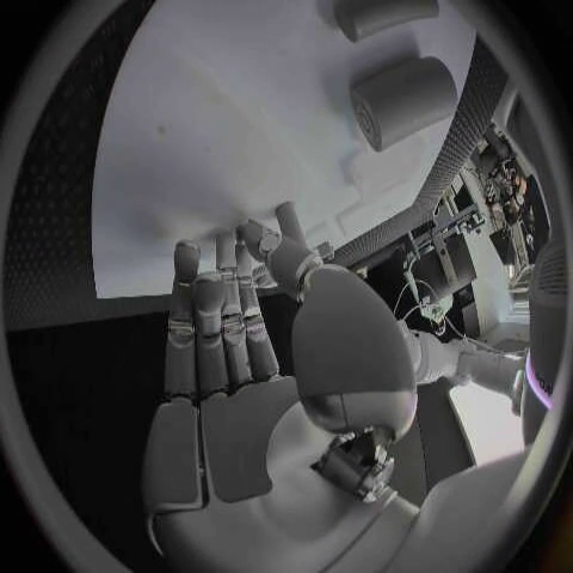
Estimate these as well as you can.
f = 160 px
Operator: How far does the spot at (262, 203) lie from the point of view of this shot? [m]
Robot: approximately 0.113 m
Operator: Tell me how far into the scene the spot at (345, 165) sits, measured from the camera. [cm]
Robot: approximately 11.4 cm
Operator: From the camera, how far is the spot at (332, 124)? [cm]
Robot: approximately 7.6 cm
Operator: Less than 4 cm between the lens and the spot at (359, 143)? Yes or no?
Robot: no
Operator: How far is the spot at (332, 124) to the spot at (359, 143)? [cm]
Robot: approximately 3.6 cm
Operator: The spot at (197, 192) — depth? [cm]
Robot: approximately 8.0 cm
